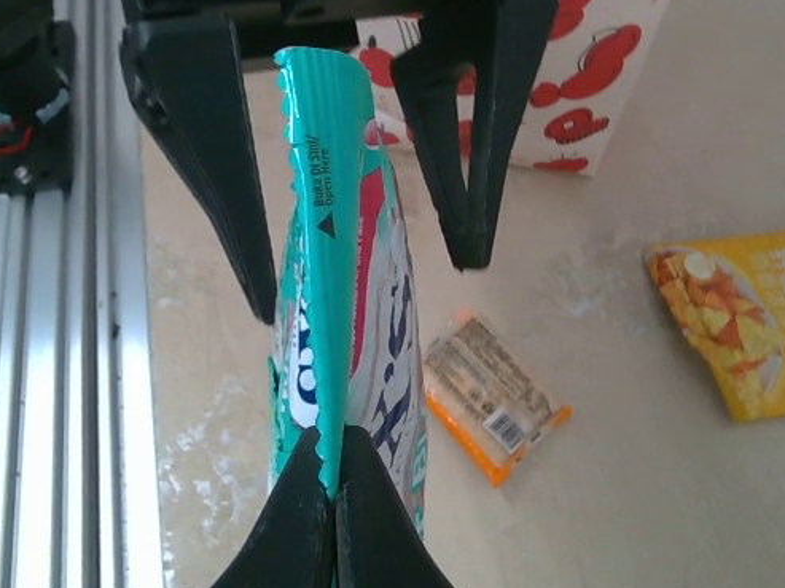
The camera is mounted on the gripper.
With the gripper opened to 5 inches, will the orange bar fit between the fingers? Yes.
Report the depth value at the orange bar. 15.7 inches.
